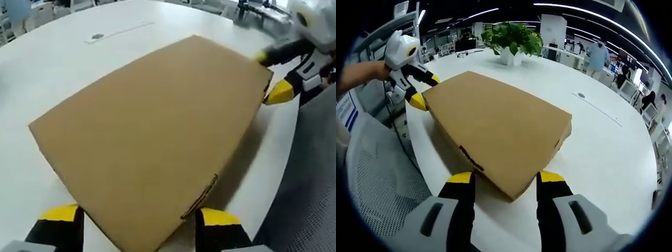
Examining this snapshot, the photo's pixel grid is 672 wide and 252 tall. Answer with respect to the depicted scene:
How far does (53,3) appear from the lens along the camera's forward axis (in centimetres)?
179.7

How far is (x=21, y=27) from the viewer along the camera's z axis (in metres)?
1.54

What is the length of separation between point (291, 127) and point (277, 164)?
0.11 meters

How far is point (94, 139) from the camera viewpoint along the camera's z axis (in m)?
0.12

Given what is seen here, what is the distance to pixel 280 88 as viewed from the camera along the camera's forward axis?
198 millimetres

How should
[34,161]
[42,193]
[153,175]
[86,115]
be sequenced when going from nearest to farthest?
[153,175] → [86,115] → [42,193] → [34,161]

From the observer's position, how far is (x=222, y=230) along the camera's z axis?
8.0cm

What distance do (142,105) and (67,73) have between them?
301 millimetres

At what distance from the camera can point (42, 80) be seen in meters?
0.33

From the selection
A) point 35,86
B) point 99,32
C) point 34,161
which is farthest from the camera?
point 99,32

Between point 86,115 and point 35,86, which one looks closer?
point 86,115

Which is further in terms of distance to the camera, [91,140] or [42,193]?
[42,193]

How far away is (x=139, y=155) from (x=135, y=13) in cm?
80.9

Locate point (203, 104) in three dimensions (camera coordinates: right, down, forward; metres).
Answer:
(0.034, -0.021, 0.164)

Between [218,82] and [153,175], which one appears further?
[218,82]

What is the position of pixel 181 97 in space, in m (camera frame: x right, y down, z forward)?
(0.013, -0.027, 0.166)

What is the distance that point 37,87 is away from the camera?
1.009 feet

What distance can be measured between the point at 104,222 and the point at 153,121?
85 millimetres

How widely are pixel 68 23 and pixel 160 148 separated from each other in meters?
0.85

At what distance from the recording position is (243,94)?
0.19m

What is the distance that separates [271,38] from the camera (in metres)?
0.69

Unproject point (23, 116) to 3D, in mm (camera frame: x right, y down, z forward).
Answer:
(-273, -20, 250)

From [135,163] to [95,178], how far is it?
0.03 m
